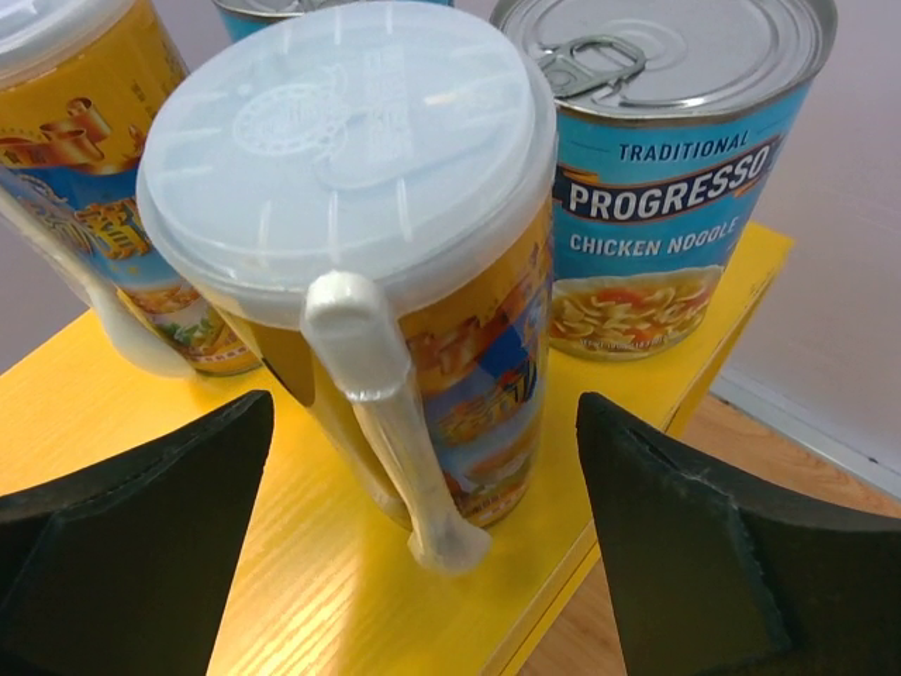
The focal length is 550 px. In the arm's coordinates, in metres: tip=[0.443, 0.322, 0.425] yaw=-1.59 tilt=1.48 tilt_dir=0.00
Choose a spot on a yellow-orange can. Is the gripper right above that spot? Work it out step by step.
Yellow-orange can: pixel (89, 66)
Where the gripper would land: (422, 406)
Offset right in the picture ≈ -0.071 m
Offset up in the picture ≈ 0.056 m
Picture right, in the arm's axes = (cos(yaw), sin(yaw)) = (cos(-1.59), sin(-1.59)) = (-0.019, -1.000)
Picture up, in the arm's axes = (-sin(yaw), cos(yaw)) = (1.000, -0.019)
Move = offset right · picture right + offset up · picture up = -0.071 · (-0.019, -1.000) + 0.056 · (1.000, -0.019) = (0.057, 0.070) m
New position = tip + move = (0.443, 0.322) + (0.057, 0.070) = (0.500, 0.392) m
Distance to move = √(0.057² + 0.070²) = 0.090 m
Lined up (within 0.02 m)? 0.090 ≥ 0.02, so no
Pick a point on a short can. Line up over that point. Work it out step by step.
Short can: pixel (680, 95)
Where the gripper would land: (422, 406)
Offset right in the picture ≈ 0.068 m
Offset up in the picture ≈ 0.051 m
Picture right, in the arm's axes = (cos(yaw), sin(yaw)) = (cos(-1.59), sin(-1.59)) = (-0.019, -1.000)
Picture up, in the arm's axes = (-sin(yaw), cos(yaw)) = (1.000, -0.019)
Move = offset right · picture right + offset up · picture up = 0.068 · (-0.019, -1.000) + 0.051 · (1.000, -0.019) = (0.050, -0.069) m
New position = tip + move = (0.443, 0.322) + (0.050, -0.069) = (0.493, 0.253) m
Distance to move = √(0.050² + (-0.069)²) = 0.085 m
Lined up before the move (within 0.02 m)? 0.085 ≥ 0.02, so no
